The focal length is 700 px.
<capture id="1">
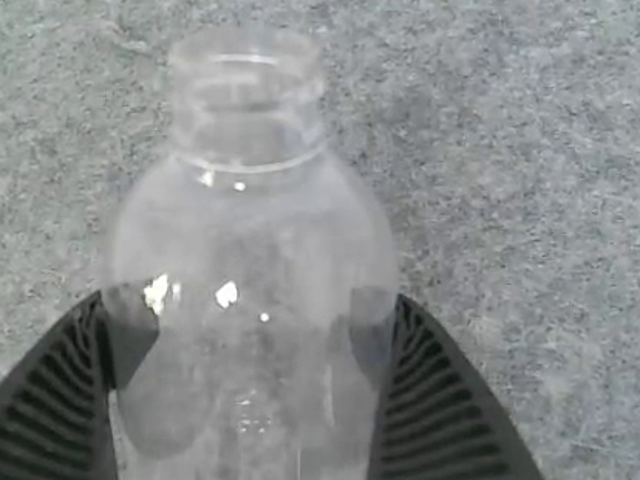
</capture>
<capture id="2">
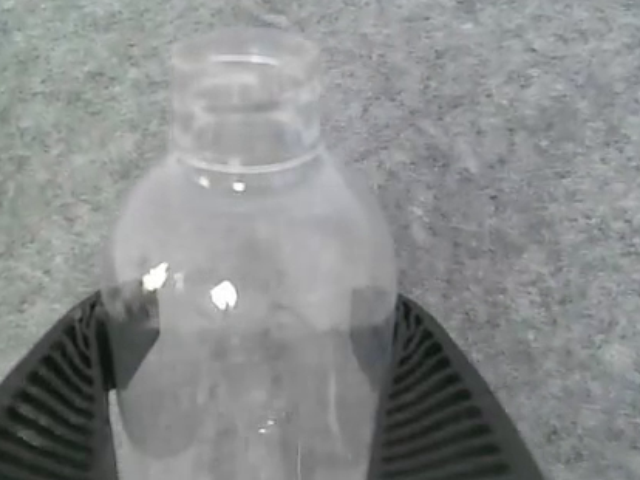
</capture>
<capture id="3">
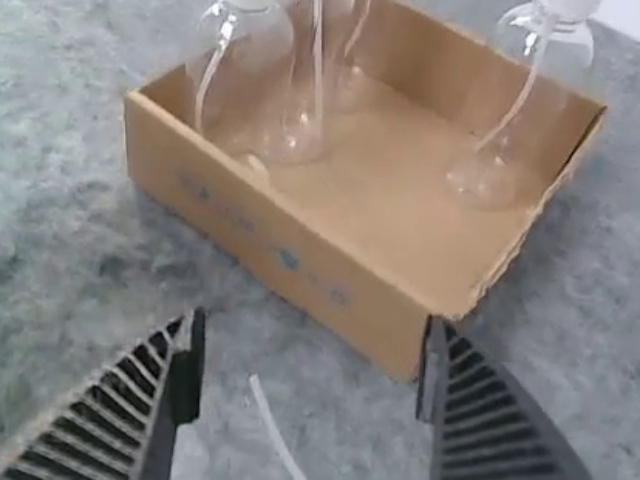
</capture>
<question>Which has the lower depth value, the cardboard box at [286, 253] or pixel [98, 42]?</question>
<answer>the cardboard box at [286, 253]</answer>
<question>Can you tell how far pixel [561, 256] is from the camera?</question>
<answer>37.9 centimeters</answer>
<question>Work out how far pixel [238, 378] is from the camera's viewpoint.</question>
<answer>30.1 centimeters</answer>
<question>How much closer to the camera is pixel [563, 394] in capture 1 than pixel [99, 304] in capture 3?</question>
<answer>8.8 centimeters</answer>
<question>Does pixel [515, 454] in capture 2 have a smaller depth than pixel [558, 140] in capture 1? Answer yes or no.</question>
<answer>yes</answer>
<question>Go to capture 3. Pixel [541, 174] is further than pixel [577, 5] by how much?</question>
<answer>9.8 centimeters</answer>
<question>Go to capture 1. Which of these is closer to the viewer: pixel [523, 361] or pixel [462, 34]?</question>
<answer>pixel [523, 361]</answer>
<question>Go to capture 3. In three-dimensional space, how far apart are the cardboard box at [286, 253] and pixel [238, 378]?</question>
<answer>5.7 centimeters</answer>
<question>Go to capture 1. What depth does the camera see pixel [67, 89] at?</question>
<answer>28.1 centimeters</answer>
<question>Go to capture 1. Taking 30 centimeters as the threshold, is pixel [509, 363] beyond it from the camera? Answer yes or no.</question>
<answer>no</answer>
